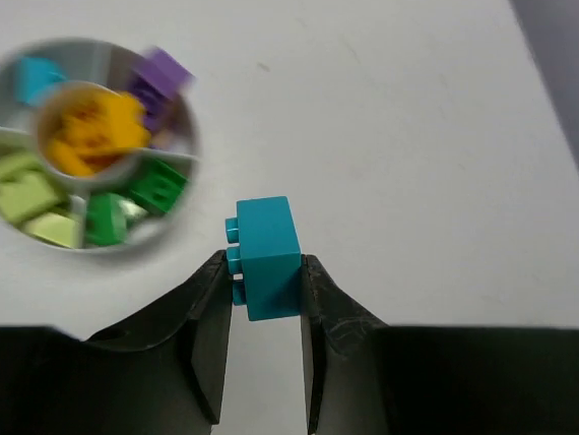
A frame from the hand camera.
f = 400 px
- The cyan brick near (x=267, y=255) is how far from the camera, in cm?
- It's 13.2 centimeters away.
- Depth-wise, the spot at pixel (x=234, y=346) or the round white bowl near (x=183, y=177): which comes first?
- Pretty sure it's the round white bowl near (x=183, y=177).
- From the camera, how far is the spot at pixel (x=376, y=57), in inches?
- 18.5 inches or so.
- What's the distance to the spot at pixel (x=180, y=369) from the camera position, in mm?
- Roughly 70 millimeters.
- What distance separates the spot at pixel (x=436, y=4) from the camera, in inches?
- I'd say 20.1 inches.
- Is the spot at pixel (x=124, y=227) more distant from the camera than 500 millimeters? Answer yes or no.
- No.
